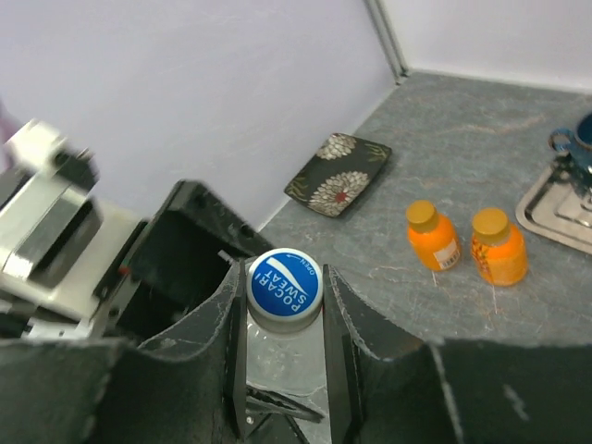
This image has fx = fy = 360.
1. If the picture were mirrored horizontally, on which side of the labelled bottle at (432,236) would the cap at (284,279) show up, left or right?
Right.
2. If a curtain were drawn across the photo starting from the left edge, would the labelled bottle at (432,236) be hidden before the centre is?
No.
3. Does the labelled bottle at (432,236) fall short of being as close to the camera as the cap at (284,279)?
Yes.
